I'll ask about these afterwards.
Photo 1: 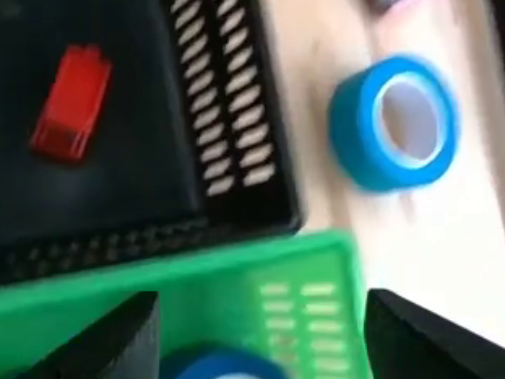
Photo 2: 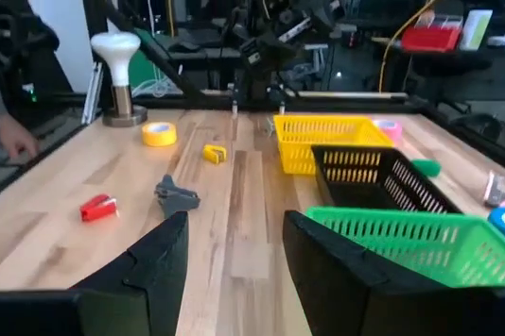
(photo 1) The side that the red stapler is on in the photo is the left.
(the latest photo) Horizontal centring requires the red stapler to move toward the right.
